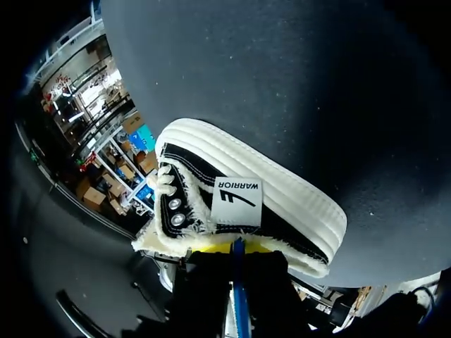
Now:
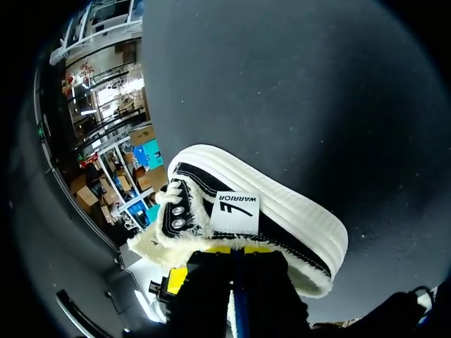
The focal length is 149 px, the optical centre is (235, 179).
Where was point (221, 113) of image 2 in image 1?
[197, 87]
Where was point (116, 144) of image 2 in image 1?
[111, 137]
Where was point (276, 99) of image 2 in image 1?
[254, 62]
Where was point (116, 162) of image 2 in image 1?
[115, 154]
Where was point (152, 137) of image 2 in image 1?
[143, 122]
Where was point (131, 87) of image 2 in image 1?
[113, 79]
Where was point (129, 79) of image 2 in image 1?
[109, 72]
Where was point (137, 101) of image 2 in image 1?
[123, 89]
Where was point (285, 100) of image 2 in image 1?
[265, 61]
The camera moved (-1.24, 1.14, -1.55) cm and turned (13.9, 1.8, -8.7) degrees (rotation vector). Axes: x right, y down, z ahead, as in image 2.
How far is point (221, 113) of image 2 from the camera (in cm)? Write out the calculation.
In image 1: (197, 87)
Lens distortion: too large to triangulate
Depth ≈ 13.9 cm
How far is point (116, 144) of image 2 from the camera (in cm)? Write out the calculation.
In image 1: (111, 137)
Lens distortion: too large to triangulate
Depth ≈ 171.1 cm
